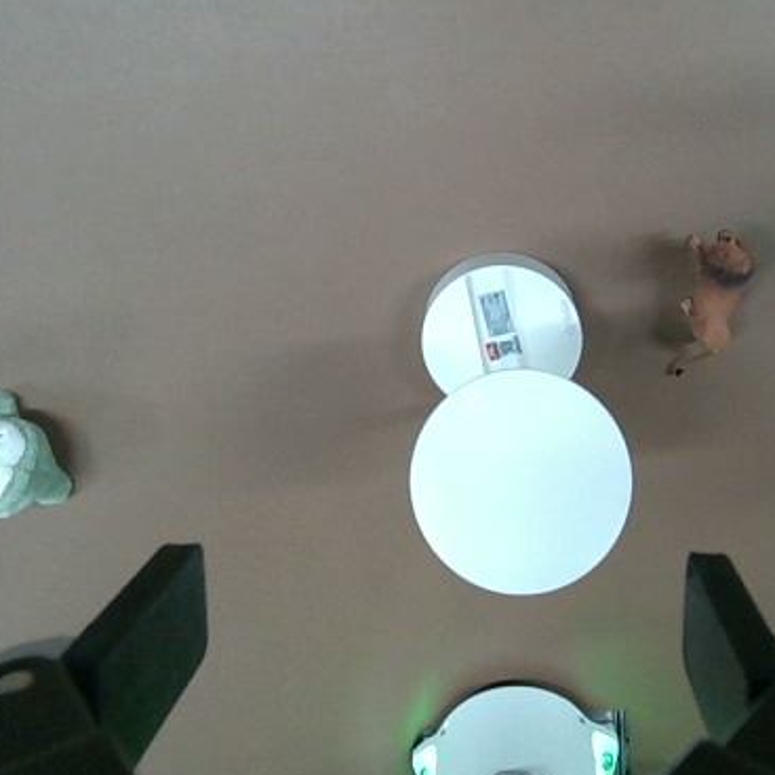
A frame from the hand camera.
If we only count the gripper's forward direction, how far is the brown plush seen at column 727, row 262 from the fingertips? ~38.5 cm
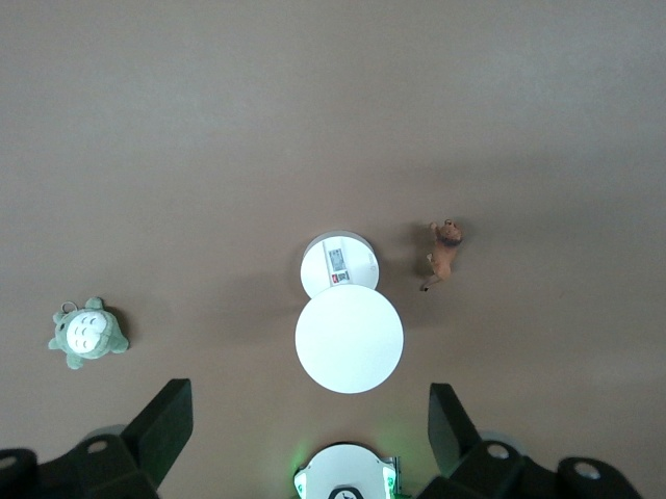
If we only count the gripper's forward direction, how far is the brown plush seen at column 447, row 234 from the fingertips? ~39.5 cm
